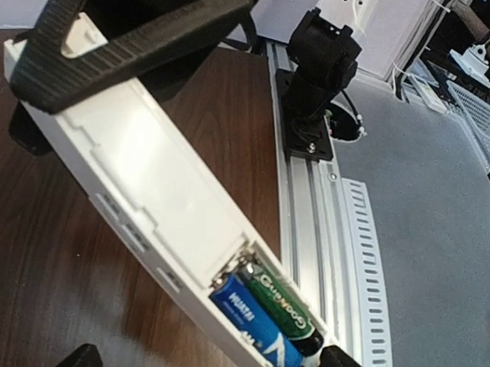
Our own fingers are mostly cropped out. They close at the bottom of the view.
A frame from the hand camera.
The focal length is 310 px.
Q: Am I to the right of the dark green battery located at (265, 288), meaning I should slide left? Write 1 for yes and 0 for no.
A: 0
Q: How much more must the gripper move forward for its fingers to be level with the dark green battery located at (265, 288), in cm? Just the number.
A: 0.9
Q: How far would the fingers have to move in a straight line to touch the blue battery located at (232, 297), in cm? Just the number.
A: 2.9
